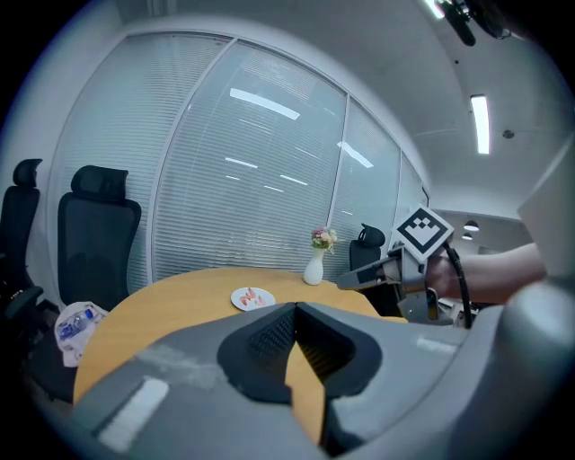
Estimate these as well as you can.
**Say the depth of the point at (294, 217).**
0.861 m, roughly.

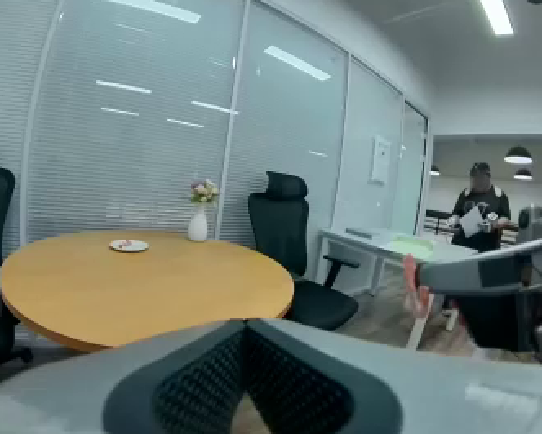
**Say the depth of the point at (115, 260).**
0.731 m, roughly.

